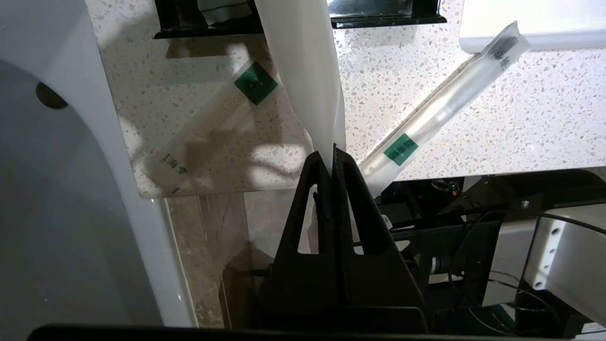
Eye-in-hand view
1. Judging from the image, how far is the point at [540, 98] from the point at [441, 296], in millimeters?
Roughly 289 mm in a straight line.
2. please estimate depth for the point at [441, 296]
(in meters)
The point at [441, 296] sits about 0.445 m away.
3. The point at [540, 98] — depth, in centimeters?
30.7 cm, roughly.
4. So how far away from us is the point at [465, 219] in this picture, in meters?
0.402 m, roughly.
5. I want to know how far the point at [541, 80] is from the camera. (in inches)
11.8 in, roughly.
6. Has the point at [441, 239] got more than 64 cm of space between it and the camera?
No.
